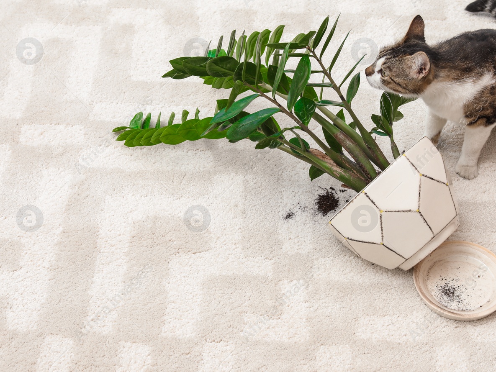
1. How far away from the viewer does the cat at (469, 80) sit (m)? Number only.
1.24
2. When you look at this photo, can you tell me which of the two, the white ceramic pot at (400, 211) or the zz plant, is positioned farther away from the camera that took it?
zz plant
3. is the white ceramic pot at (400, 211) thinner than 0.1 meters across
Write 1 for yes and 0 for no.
0
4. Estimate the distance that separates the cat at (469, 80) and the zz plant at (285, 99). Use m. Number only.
0.32
